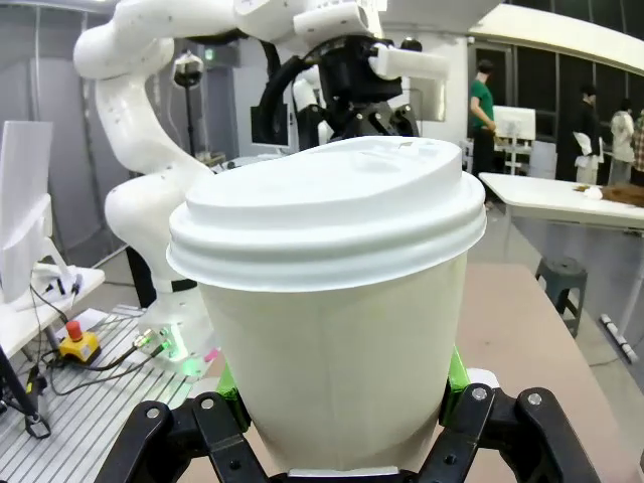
How far into the scene is the spot at pixel (560,210), counting from the camera?

4.4 feet.

does the spot at pixel (441,39) sit further than 30 feet away from the lens

Nope.

Estimate depth: the spot at pixel (105,32).

1.6 feet.

What's the depth to the spot at pixel (42,201)?

2.9 feet.

Give me the difference in range between the spot at pixel (544,106) and the spot at pixel (549,277), the first being farther.

10.2 feet.

